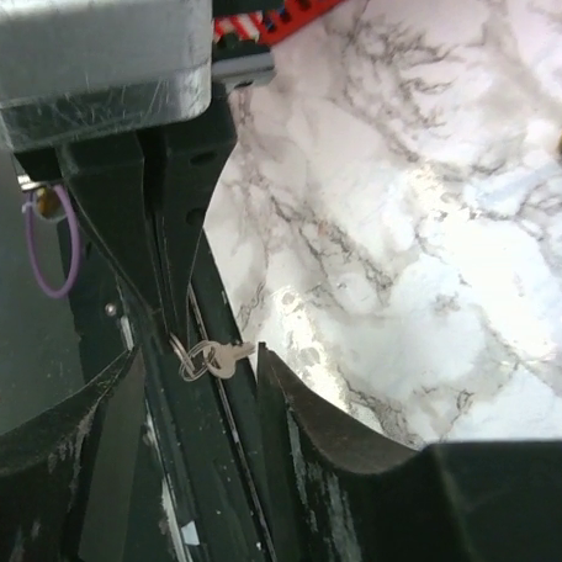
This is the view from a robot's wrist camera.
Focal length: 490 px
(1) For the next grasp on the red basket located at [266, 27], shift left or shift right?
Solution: To line up with the red basket located at [266, 27], the gripper must shift right.
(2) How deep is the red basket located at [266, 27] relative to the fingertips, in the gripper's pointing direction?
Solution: In the pointing direction, the distance still to close between the jaws and the red basket located at [266, 27] is 364mm.
